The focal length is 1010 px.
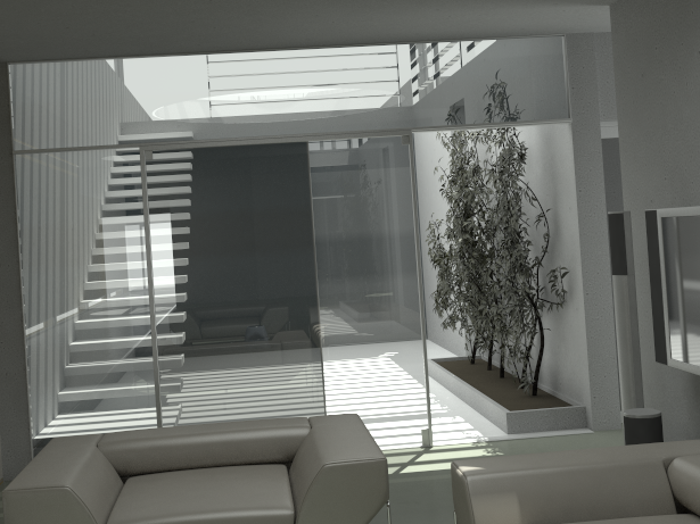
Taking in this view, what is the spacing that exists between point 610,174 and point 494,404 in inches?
71.9

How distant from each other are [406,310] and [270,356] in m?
0.95

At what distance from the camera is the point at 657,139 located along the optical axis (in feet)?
18.0

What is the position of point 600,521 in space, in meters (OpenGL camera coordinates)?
(0.85, -0.88, -3.50)

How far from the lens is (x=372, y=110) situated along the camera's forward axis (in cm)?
670

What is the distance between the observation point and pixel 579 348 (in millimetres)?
7041

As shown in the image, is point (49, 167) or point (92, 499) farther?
point (49, 167)

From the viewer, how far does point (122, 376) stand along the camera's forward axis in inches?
259

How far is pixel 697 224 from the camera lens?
4.58 meters

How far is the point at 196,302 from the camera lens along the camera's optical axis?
259 inches

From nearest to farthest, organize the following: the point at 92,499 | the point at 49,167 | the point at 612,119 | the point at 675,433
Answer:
1. the point at 92,499
2. the point at 675,433
3. the point at 49,167
4. the point at 612,119

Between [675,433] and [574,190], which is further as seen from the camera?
[574,190]

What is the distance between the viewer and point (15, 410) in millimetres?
6502

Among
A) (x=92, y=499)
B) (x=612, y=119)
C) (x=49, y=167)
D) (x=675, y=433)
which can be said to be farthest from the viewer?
(x=612, y=119)

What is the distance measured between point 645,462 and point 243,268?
11.4 ft

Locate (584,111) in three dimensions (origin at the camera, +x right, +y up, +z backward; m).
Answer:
(1.59, 1.02, -6.85)

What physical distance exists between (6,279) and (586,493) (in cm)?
425

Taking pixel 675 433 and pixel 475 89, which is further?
pixel 475 89

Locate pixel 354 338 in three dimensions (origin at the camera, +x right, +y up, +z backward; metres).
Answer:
(0.03, -0.50, -6.68)

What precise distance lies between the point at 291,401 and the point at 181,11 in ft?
8.71

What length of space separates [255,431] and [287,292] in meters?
2.04

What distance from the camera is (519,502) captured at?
357cm

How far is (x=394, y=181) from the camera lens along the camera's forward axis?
6683 millimetres
